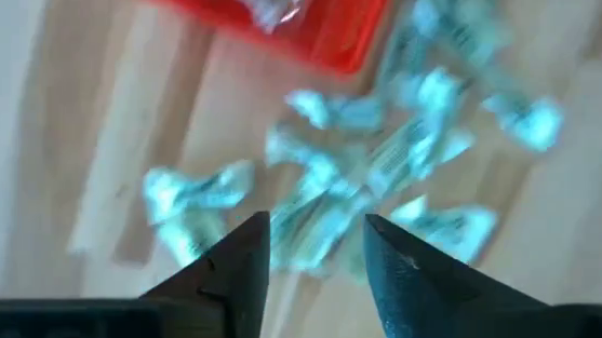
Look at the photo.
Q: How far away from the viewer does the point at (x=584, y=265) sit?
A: ~24.3 centimetres
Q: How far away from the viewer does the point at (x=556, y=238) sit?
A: ~23.7 centimetres
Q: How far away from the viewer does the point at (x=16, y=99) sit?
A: ~17.7 centimetres
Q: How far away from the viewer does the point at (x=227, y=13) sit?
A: ~18.7 centimetres
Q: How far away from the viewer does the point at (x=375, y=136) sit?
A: ~21.0 centimetres
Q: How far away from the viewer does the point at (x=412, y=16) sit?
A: ~20.2 centimetres
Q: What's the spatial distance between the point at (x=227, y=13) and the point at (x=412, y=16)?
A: ~10.5 centimetres
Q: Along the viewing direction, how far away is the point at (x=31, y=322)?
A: ~3.4 centimetres
